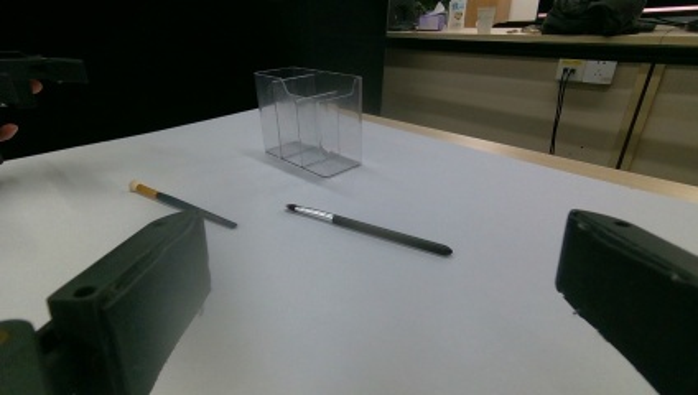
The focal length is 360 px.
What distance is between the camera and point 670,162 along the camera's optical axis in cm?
118.5

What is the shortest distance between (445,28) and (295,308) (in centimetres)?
178.7

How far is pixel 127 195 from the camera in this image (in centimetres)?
36.6

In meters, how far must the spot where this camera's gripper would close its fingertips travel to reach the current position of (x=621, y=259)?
0.064

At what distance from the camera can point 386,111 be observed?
1.759 meters

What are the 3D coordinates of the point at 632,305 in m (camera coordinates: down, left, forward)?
(0.018, -0.049, 0.061)

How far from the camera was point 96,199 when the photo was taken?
1.171ft

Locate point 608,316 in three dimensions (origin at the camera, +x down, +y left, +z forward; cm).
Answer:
(2.2, -4.9, 6.6)

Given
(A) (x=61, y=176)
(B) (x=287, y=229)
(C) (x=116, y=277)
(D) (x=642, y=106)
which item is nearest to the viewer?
(C) (x=116, y=277)

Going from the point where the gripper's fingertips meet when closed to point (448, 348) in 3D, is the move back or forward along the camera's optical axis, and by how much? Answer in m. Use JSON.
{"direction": "forward", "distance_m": 0.079}

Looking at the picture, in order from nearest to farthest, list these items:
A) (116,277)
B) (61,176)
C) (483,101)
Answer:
(116,277) → (61,176) → (483,101)

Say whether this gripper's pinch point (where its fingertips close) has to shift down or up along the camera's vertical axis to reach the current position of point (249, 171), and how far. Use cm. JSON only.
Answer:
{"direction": "up", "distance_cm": 3.8}

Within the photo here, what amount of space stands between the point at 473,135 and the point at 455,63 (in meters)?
0.312

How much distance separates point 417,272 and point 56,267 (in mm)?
264

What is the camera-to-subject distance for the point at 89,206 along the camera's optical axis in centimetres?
34.5

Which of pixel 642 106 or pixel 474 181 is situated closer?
pixel 474 181

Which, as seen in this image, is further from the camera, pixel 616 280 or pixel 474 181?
pixel 474 181

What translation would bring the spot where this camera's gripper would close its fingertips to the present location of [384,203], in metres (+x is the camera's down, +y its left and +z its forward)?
(-0.003, -0.026, 0.224)

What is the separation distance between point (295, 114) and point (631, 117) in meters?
1.316

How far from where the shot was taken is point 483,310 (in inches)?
8.45

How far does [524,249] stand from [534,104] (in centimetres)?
129.5

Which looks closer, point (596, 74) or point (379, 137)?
point (379, 137)

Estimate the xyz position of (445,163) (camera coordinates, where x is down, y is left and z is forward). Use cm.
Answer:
(-4.0, -11.4, 41.5)

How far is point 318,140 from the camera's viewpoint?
1.217 ft

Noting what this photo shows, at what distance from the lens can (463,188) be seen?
358 millimetres

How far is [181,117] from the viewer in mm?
885

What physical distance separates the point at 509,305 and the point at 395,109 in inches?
62.53
